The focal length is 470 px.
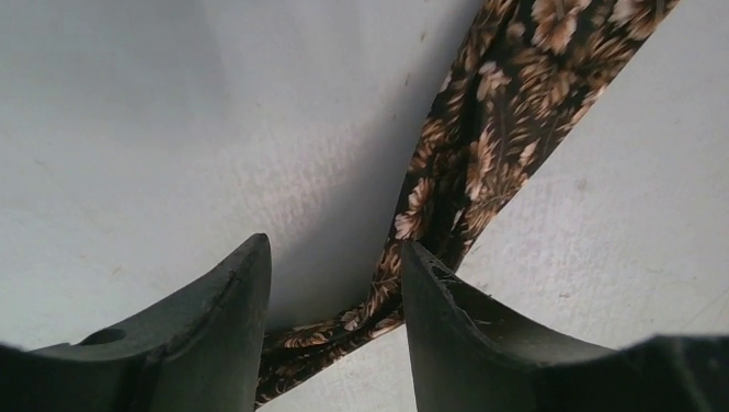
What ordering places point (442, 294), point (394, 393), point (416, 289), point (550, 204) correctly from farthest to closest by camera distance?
point (394, 393) → point (550, 204) → point (416, 289) → point (442, 294)

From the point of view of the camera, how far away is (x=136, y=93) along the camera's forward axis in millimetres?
142

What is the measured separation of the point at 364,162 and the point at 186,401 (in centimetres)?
12.4

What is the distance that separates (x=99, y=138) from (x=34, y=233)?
0.05 metres

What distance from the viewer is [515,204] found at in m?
0.21

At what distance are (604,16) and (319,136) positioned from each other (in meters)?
0.11

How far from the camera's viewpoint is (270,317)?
0.715ft

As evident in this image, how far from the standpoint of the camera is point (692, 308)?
12.33 inches

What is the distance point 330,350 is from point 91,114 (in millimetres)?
139

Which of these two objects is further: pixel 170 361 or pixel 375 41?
pixel 375 41

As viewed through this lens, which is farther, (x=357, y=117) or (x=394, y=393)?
(x=394, y=393)

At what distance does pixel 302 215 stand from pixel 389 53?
0.07 meters

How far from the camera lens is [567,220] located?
23.1 centimetres

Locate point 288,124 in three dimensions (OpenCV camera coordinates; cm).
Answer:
(-2.7, -2.8, 16.2)

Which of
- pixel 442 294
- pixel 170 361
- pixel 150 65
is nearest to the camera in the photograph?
pixel 170 361

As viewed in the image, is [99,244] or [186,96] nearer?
[186,96]

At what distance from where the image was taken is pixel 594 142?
8.07 inches

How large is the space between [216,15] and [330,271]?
0.384 ft

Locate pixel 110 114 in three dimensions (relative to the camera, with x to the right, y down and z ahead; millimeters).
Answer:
(-81, -29, 144)

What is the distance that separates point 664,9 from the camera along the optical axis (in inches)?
6.51

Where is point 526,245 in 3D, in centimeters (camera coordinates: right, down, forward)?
(7.8, 1.9, 23.4)

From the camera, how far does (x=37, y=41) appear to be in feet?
0.41

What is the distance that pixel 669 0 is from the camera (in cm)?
16.4
